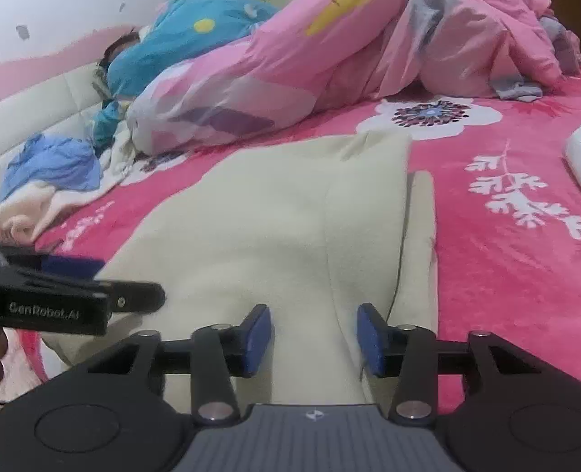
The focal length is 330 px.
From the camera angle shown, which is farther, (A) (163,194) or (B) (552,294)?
(A) (163,194)

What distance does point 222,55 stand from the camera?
565 millimetres

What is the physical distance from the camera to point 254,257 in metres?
0.18

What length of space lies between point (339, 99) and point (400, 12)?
0.24 meters

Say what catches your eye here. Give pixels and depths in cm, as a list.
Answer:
- blue cloth (50,166): 56.0 cm
- pink duvet (364,43): 56.3 cm
- blue blanket (191,34): 75.2 cm
- cream garment (282,216): 20.3 cm

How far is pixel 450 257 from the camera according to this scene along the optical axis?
0.644 ft

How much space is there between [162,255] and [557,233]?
0.880ft

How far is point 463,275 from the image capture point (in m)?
0.18

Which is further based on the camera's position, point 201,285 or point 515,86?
point 515,86

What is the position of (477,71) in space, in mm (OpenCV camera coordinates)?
(323, -291, 475)

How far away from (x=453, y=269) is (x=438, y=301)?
1.12 inches

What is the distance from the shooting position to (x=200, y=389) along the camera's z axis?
6.5 cm

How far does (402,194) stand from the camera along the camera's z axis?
0.19 meters

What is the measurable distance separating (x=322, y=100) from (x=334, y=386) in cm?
60.5

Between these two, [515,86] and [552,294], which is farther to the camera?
[515,86]

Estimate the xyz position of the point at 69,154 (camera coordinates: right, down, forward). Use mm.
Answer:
(-476, -171, 598)

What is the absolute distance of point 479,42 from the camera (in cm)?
43.6

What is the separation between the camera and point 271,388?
0.13 metres
